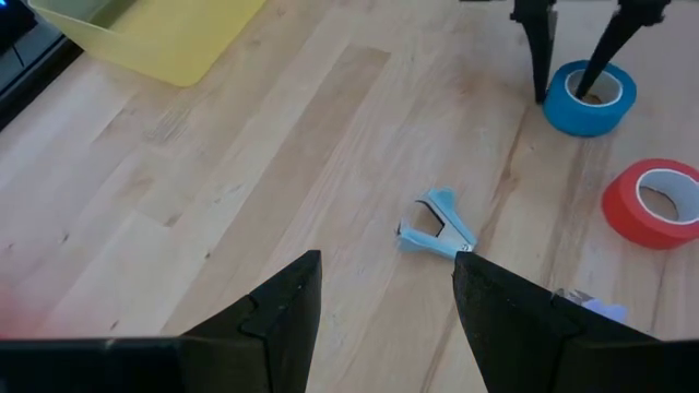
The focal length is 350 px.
- Range to the light-blue stapler remover at pixel (x=438, y=228) in centimetres? Tell me briefly.
- 27.1 cm or so.
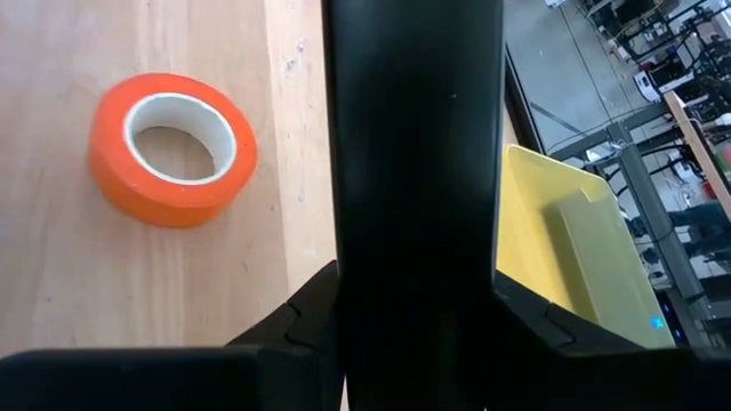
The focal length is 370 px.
- Range to the spot at (x=184, y=21) in centimetres? Tell me briefly.
- 20.1 cm or so.
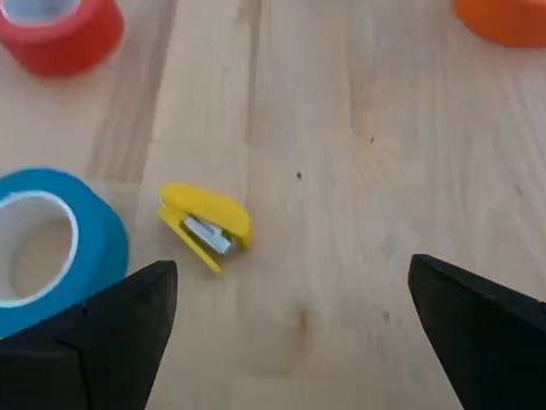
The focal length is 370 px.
- Range to the small yellow stapler at pixel (x=205, y=226) in centimetres? Tell me briefly.
- 14.0 cm or so.
